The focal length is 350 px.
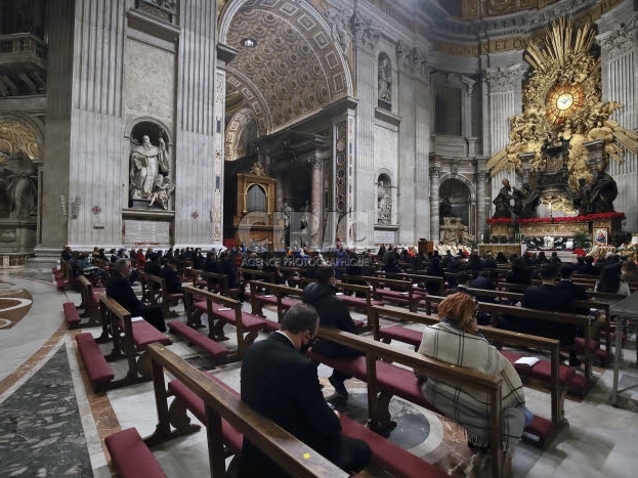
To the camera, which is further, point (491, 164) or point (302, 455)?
point (491, 164)

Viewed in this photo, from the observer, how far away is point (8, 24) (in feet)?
35.8

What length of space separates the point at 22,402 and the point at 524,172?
22.6 meters

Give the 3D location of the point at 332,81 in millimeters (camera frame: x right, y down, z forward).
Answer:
(625, -7646, 16844)

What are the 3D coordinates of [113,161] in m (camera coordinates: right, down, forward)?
(-6.00, -2.27, 9.82)

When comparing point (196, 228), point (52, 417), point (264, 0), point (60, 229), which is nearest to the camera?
point (52, 417)

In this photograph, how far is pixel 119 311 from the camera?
2.96m

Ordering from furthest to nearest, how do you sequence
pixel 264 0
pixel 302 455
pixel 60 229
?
pixel 264 0 → pixel 60 229 → pixel 302 455

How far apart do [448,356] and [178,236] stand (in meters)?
10.4

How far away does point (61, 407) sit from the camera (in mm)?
2376

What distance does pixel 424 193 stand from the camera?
1947 centimetres

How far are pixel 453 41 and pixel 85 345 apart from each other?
24667 mm

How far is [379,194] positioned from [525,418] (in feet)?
53.3

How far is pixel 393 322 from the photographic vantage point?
18.3 ft

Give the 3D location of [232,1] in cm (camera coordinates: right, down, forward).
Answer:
(-318, -874, 1261)

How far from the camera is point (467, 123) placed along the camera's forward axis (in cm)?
2184

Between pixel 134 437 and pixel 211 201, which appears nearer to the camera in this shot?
pixel 134 437

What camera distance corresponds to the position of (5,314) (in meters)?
4.74

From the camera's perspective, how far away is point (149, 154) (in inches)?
415

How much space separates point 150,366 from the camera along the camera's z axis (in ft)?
9.82

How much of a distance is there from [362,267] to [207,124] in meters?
7.60

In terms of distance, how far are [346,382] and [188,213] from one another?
30.8ft

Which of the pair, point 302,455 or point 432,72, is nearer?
point 302,455
